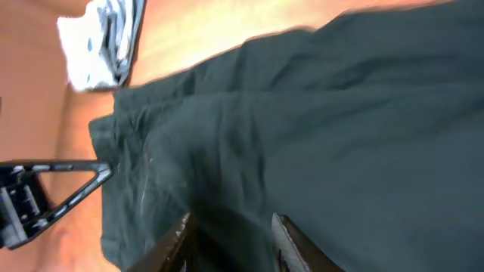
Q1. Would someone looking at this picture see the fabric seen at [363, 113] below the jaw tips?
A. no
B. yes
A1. A. no

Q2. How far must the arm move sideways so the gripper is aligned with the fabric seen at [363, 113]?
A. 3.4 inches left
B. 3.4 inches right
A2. B. 3.4 inches right

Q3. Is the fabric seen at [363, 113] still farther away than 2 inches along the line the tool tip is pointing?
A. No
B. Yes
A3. B. Yes

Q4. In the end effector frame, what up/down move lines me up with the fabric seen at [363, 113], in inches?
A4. 0.5 inches up

